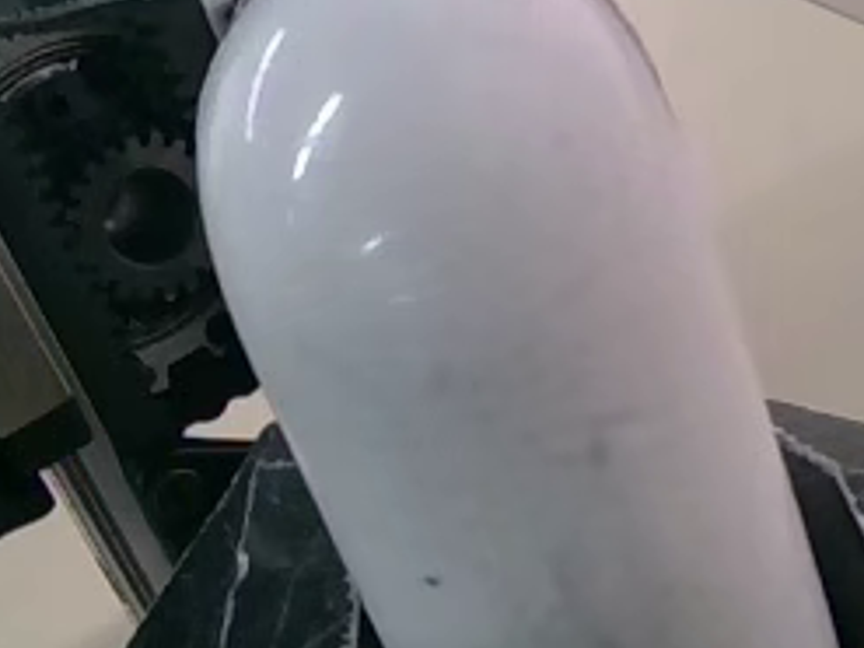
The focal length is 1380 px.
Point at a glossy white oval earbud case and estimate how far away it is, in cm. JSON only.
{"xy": [477, 288], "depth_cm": 6.2}
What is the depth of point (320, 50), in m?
0.065
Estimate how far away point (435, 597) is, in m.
0.063
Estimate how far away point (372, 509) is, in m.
0.064
